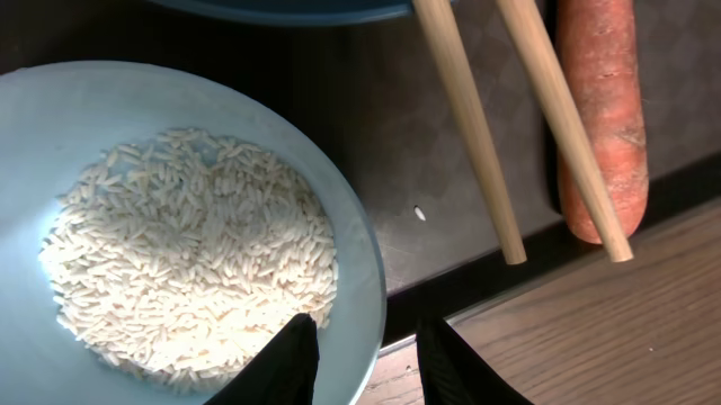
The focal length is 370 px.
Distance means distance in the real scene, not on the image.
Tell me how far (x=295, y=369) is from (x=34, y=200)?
0.312 feet

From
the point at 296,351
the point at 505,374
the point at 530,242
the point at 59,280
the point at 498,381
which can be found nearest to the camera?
the point at 498,381

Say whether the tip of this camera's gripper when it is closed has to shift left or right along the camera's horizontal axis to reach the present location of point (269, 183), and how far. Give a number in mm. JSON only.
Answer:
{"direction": "left", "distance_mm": 29}

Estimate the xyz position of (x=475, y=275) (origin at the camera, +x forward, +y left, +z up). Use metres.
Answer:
(0.150, -0.046, -0.030)

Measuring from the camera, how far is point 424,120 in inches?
5.32

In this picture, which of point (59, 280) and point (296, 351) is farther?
point (59, 280)

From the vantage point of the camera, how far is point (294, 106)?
0.417 feet

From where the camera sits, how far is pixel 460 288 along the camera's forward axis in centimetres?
14.8

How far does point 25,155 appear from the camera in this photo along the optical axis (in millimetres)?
97

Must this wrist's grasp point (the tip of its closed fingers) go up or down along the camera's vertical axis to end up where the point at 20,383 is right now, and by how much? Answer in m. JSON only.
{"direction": "down", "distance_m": 0.021}

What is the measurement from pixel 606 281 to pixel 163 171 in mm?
192

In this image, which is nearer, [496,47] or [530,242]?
[496,47]

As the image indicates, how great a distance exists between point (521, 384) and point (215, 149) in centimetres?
17.5

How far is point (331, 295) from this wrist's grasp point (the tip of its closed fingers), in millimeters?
32

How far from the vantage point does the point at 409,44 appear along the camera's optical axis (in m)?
0.13

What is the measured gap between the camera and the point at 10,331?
110 mm

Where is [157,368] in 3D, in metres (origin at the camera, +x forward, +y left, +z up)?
(0.127, 0.072, -0.058)

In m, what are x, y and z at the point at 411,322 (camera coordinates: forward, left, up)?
(0.144, -0.019, -0.047)

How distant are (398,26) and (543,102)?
0.230ft

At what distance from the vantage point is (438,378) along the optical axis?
69mm

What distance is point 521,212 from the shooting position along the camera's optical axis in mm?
151

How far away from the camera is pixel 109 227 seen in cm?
11.6

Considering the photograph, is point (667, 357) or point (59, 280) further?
point (667, 357)

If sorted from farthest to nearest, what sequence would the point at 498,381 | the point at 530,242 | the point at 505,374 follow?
the point at 505,374, the point at 530,242, the point at 498,381

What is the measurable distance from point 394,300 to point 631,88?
112 millimetres

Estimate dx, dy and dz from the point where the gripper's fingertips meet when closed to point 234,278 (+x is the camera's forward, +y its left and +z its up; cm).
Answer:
(2.8, 4.2, 0.8)

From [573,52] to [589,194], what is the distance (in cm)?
7.3
